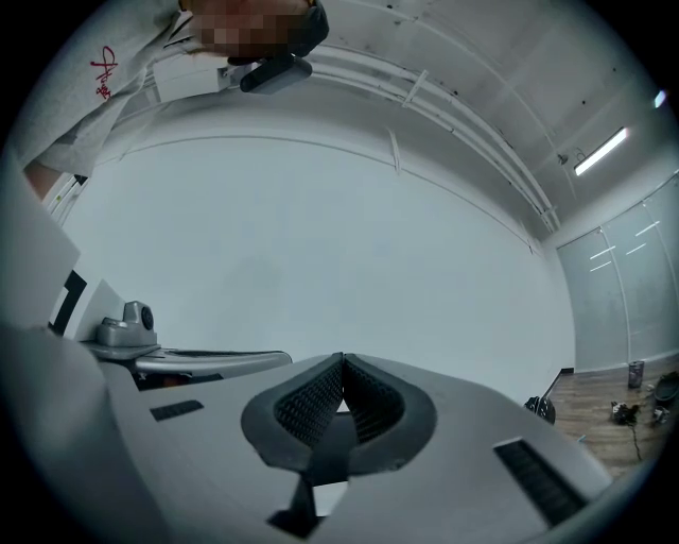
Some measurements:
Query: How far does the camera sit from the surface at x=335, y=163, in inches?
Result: About 33.1 in.
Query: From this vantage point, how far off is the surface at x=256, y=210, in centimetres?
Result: About 62.5 cm.
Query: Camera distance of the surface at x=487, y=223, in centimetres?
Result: About 118.9 cm.
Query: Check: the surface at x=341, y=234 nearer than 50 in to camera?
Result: Yes.
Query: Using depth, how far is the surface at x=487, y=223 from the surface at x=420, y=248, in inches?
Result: About 43.0 in.
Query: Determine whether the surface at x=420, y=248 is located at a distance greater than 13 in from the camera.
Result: Yes.
